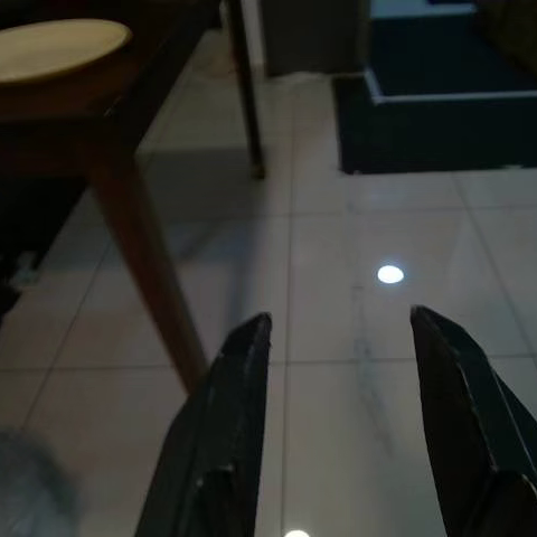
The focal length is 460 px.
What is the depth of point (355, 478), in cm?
84.6
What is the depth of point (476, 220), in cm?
134.4
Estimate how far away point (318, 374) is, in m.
1.00
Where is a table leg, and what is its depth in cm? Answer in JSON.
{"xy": [114, 176], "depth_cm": 48.4}
